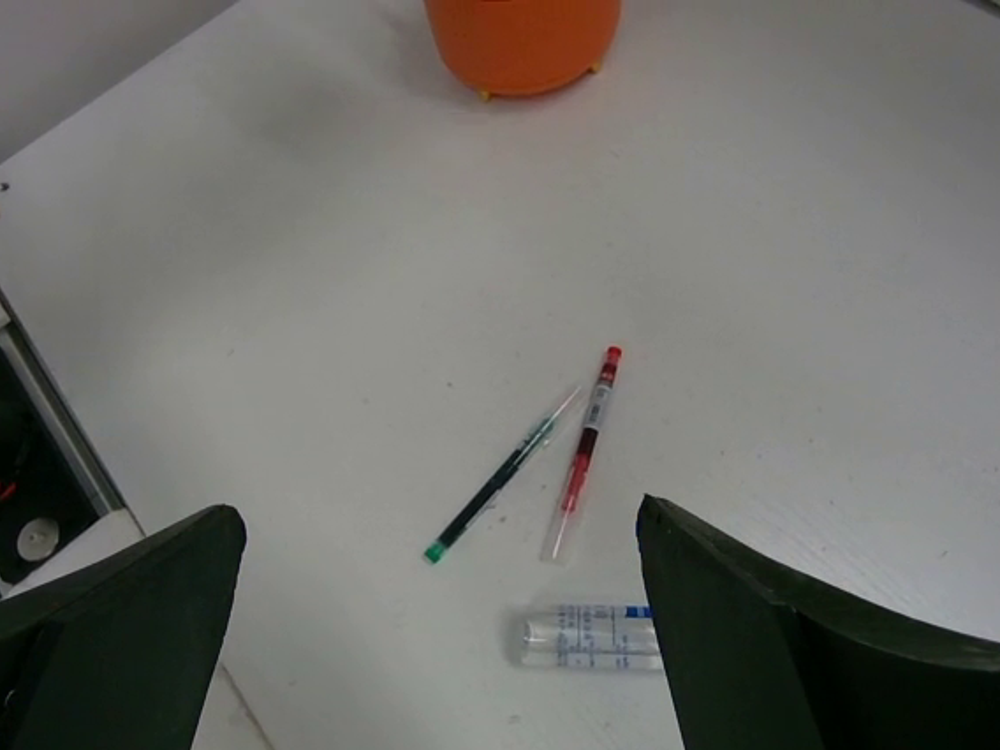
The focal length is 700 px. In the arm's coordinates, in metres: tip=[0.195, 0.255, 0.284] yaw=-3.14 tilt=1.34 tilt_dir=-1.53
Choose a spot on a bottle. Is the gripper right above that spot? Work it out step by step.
Bottle: pixel (562, 634)
Spot straight below the gripper: (531, 670)
Error right in the image ≈ 0.018 m
Error up in the image ≈ 0.014 m
Image right, in the arm's axes = (cos(yaw), sin(yaw)) = (cos(-3.14), sin(-3.14)) = (-1.000, -0.002)
Image up, in the arm's axes = (-sin(yaw), cos(yaw)) = (0.002, -1.000)
Move = error right × image right + error up × image up = 0.018 × (-1.000, -0.002) + 0.014 × (0.002, -1.000) = (-0.018, -0.014) m
New position = tip + move = (0.195, 0.255) + (-0.018, -0.014) = (0.177, 0.241) m
Distance to move = √((-0.018)² + (-0.014)²) = 0.023 m
Lined up (within 0.02 m)? 0.023 ≥ 0.02, so no
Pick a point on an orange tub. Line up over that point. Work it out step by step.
Orange tub: pixel (507, 48)
Spot straight below the gripper: (531, 670)
Error right in the image ≈ 0.009 m, after correcting for the viewing angle (in raw pixels, the point is left of the landing spot)
Error up in the image ≈ 0.404 m
Image right, in the arm's axes = (cos(yaw), sin(yaw)) = (cos(-3.14), sin(-3.14)) = (-1.000, -0.002)
Image up, in the arm's axes = (-sin(yaw), cos(yaw)) = (0.002, -1.000)
Move = error right × image right + error up × image up = 0.009 × (-1.000, -0.002) + 0.404 × (0.002, -1.000) = (-0.008, -0.404) m
New position = tip + move = (0.195, 0.255) + (-0.008, -0.404) = (0.187, -0.149) m
Distance to move = √((-0.008)² + (-0.404)²) = 0.404 m
Lined up already (within 0.02 m)? 0.404 ≥ 0.02, so no
